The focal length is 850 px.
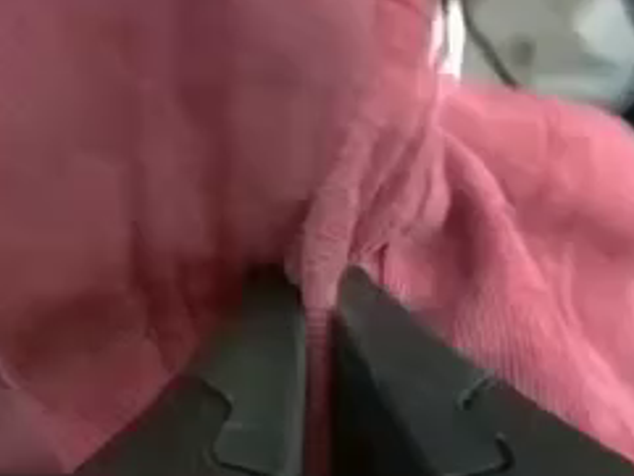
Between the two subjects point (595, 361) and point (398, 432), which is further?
point (595, 361)

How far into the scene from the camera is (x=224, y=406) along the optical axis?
0.226 ft

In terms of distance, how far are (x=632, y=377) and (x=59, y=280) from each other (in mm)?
89

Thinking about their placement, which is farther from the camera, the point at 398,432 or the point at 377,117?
the point at 377,117

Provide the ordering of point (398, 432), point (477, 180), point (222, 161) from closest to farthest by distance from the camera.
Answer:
1. point (398, 432)
2. point (222, 161)
3. point (477, 180)

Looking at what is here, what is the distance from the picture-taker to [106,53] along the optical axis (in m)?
0.100

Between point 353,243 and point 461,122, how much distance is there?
0.129ft

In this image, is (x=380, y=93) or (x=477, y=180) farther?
(x=477, y=180)

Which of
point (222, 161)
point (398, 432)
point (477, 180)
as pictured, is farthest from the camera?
point (477, 180)

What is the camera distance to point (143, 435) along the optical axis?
2.55 inches

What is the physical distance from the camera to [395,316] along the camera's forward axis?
3.51 inches

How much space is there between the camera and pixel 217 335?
8.3 centimetres

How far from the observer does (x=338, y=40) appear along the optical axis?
107mm

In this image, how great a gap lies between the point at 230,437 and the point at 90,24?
0.186 feet

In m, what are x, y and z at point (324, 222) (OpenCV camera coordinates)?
(0.001, -0.002, 0.104)

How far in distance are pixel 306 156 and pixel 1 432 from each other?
55mm

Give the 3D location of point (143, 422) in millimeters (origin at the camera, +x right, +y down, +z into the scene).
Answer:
(-14, 14, 67)

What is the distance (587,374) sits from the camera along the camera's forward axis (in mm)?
132

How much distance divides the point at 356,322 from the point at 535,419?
0.91 inches

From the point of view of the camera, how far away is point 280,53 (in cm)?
10.4

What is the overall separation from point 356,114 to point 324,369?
3.5cm

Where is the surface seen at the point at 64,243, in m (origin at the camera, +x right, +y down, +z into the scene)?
(-0.032, 0.001, 0.106)

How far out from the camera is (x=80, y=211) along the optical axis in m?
0.105
